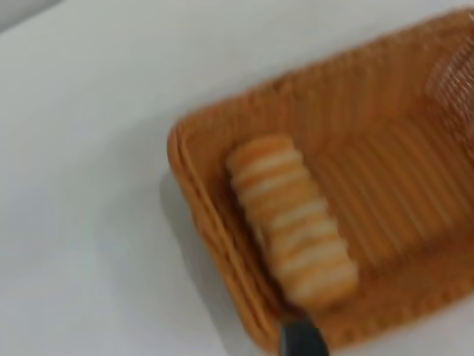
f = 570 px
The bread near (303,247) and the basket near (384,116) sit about 17.4 centimeters from each other.
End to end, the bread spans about 14.0 centimeters.
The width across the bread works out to 6.1 centimeters.
